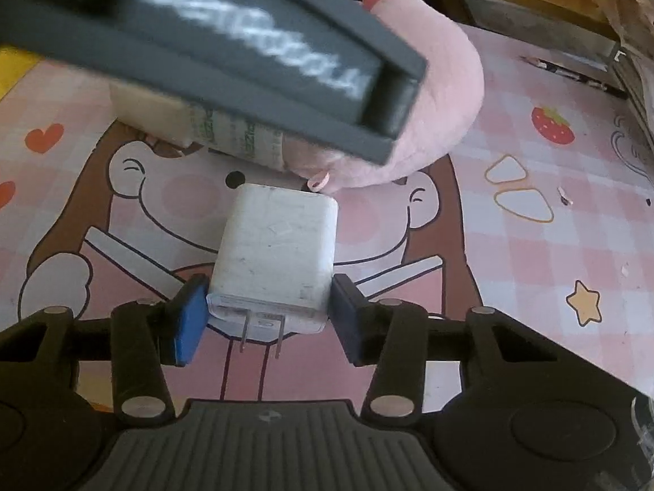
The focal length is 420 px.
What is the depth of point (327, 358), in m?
0.153
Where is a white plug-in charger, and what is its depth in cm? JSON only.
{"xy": [273, 272], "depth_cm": 14.5}
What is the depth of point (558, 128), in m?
0.248
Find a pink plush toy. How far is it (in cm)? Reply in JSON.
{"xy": [449, 101], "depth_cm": 16.9}
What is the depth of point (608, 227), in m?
0.194
